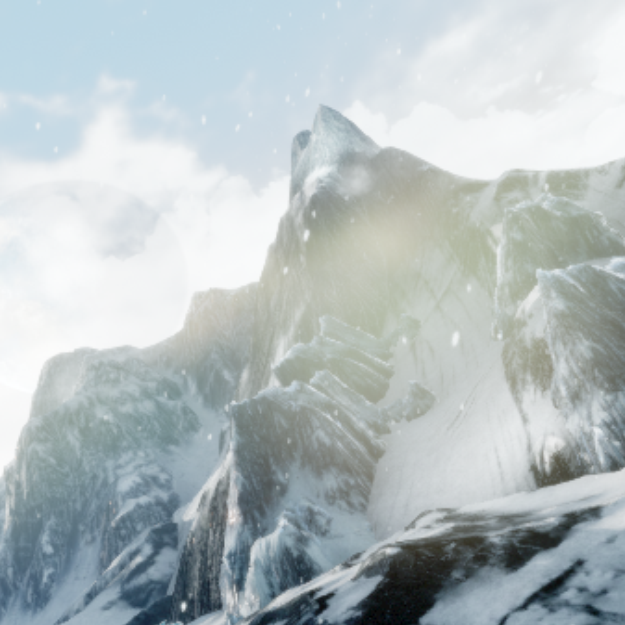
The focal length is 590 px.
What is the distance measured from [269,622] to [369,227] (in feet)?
114

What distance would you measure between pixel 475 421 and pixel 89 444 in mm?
54758

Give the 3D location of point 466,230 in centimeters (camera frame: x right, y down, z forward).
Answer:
(986, -536, 3876)

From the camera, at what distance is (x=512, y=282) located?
91.0ft

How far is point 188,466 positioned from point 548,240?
4643 centimetres

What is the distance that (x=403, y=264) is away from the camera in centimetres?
4203

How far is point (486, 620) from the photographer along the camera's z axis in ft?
30.9

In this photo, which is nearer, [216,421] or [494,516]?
[494,516]

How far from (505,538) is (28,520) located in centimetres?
6356

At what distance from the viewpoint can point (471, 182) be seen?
1682 inches

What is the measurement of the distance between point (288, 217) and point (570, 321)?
35.6 m

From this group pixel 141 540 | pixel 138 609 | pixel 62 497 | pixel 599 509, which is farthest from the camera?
pixel 62 497

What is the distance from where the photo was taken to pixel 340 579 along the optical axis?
48.7ft

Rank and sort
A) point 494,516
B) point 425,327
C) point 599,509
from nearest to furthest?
point 599,509 < point 494,516 < point 425,327

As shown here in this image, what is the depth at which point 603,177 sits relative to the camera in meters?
34.8

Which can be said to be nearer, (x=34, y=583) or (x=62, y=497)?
(x=34, y=583)

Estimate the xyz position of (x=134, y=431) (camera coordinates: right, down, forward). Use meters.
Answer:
(-20.50, 13.44, 67.60)

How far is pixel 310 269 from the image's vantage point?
147 ft

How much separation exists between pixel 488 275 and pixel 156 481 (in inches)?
1589

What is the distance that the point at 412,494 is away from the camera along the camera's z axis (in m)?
21.5

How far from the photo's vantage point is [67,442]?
67.3m

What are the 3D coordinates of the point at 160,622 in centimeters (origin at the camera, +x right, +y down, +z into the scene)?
(-823, 1649, 3226)

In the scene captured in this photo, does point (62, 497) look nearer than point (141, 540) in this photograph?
No
